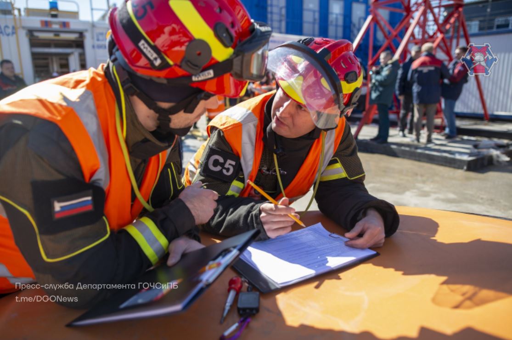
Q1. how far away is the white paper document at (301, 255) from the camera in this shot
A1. 101.4 cm

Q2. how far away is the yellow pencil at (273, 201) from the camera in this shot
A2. 113.1 cm

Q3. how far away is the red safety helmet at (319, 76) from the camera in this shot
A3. 112.5 cm

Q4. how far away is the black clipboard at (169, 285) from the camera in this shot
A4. 76.3 cm

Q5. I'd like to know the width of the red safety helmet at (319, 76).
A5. 21.5 cm

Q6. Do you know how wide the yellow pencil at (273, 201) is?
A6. 0.8 cm

